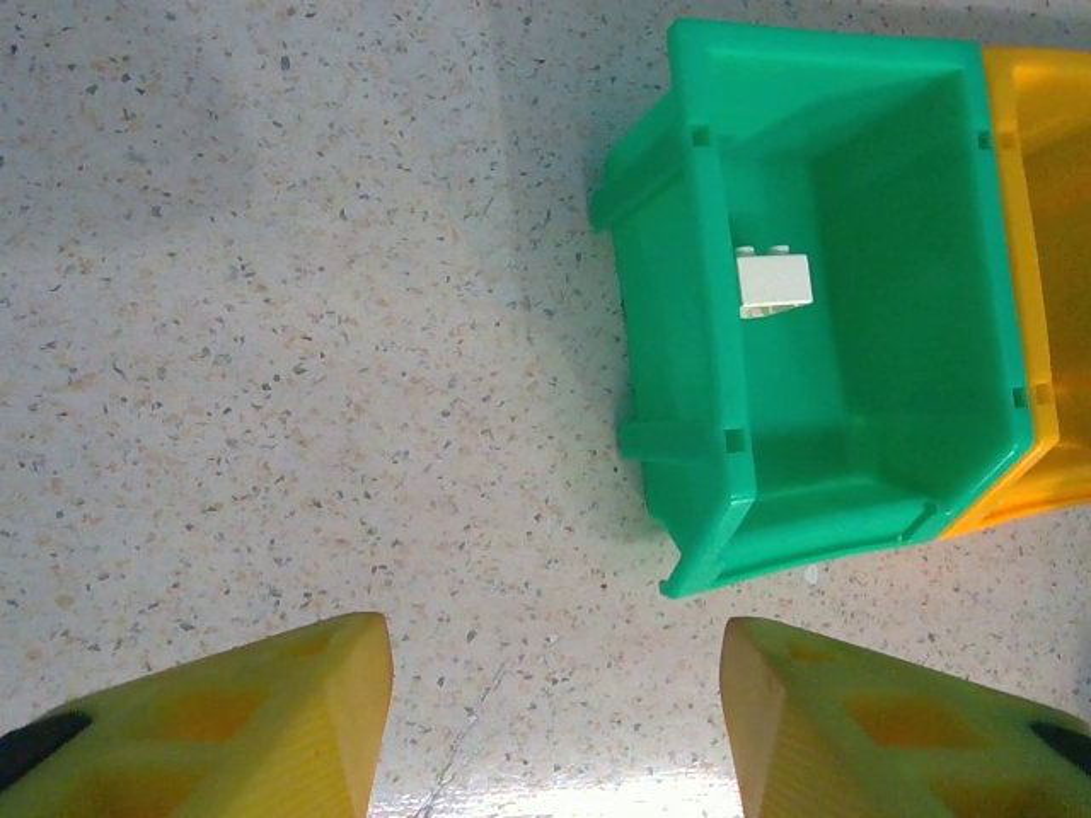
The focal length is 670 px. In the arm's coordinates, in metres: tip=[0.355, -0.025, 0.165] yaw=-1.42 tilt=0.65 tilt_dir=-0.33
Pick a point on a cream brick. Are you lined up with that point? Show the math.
Cream brick: pixel (774, 282)
Going straight down, the gripper lands at: (416, 541)
Gap right in the image: about 0.127 m
Gap up in the image: about 0.097 m
Image right, in the arm's axes = (cos(yaw), sin(yaw)) = (cos(-1.42), sin(-1.42)) = (0.150, -0.989)
Image up, in the arm's axes = (-sin(yaw), cos(yaw)) = (0.989, 0.150)
Move = gap right * image right + gap up * image up = 0.127 * (0.150, -0.989) + 0.097 * (0.989, 0.150) = (0.115, -0.111) m
Goal = tip + move = (0.355, -0.025) + (0.115, -0.111) = (0.470, -0.136) m
Distance to move = sqrt(0.115^2 + (-0.111)^2) = 0.160 m
Lined up (within 0.02 m)? 0.160 >= 0.02, so no
